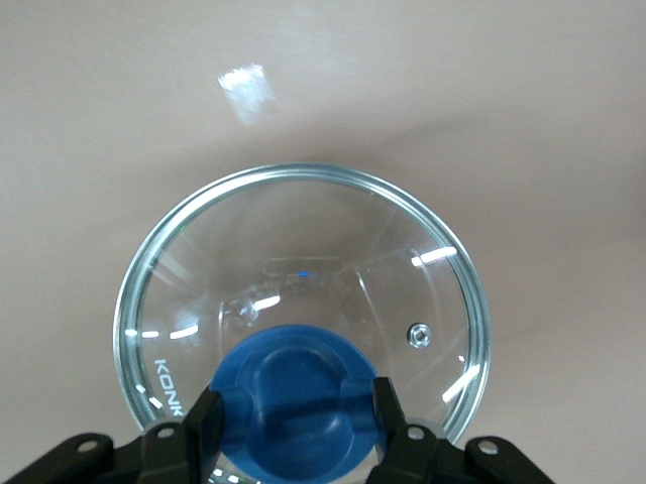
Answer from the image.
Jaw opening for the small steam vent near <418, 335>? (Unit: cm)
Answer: Roughly 1.7 centimetres
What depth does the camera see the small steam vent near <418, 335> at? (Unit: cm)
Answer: Roughly 25.9 centimetres
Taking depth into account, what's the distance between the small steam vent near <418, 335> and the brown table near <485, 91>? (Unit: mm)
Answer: Roughly 162 millimetres
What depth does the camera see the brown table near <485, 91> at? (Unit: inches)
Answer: Roughly 9.6 inches
